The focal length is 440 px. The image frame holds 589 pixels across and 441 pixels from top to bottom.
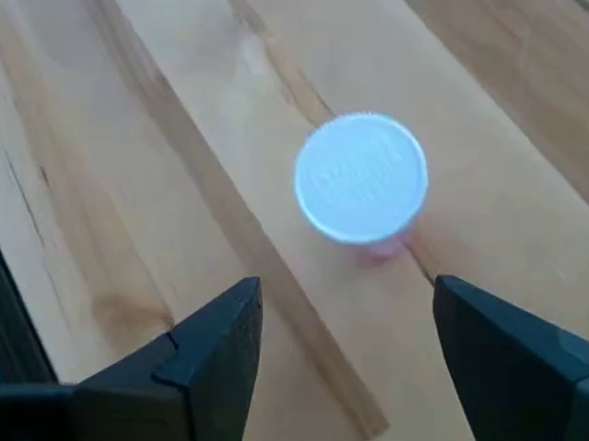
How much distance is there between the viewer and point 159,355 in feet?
0.222

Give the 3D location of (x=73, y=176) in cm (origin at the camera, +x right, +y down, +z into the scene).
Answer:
(-8.9, -1.8, 18.0)

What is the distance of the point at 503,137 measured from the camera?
0.468 ft

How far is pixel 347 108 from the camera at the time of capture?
157 mm

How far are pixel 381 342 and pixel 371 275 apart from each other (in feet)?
0.073

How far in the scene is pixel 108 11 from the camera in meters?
0.189

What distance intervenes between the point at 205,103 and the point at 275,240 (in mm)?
61

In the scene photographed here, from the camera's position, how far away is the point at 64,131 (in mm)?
185

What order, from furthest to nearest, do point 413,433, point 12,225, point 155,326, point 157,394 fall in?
point 12,225 → point 155,326 → point 413,433 → point 157,394

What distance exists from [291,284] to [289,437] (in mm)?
50

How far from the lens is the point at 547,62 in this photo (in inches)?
5.61

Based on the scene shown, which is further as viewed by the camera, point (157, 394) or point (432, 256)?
point (432, 256)

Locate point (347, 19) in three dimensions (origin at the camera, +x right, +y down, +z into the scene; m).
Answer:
(0.020, -0.075, 0.162)

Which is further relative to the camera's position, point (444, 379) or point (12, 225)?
point (12, 225)

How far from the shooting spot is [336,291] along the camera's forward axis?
0.487 ft

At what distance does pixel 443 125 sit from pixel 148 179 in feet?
0.365

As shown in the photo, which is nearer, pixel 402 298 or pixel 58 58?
pixel 402 298

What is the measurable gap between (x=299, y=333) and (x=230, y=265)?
3.4 cm

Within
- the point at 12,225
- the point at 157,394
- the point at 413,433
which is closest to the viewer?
the point at 157,394

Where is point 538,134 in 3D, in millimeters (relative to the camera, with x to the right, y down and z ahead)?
(80, -28, 140)

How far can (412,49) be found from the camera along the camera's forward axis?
6.08 inches

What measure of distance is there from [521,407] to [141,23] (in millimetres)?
189

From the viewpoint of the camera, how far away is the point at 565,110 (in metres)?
0.139
